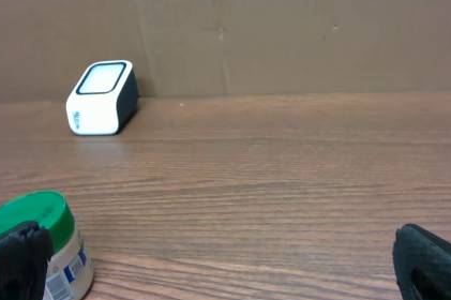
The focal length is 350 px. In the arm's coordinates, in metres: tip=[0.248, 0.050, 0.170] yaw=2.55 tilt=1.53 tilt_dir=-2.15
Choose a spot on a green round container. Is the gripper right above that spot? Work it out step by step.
Green round container: at (40, 206)
Where the gripper would land: below the picture
Offset right in the picture ≈ -0.166 m
Offset up in the picture ≈ 0.144 m
Picture right, in the arm's axes = (cos(yaw), sin(yaw)) = (cos(2.55), sin(2.55)) = (-0.830, 0.558)
Picture up, in the arm's axes = (-sin(yaw), cos(yaw)) = (-0.558, -0.830)
Move = offset right × picture right + offset up × picture up = -0.166 × (-0.830, 0.558) + 0.144 × (-0.558, -0.830) = (0.057, -0.212) m
New position = tip + move = (0.248, 0.050) + (0.057, -0.212) = (0.305, -0.162) m
Length of the move = √(0.057² + (-0.212)²) = 0.220 m
Lined up (within 0.02 m)? 0.220 ≥ 0.02, so no
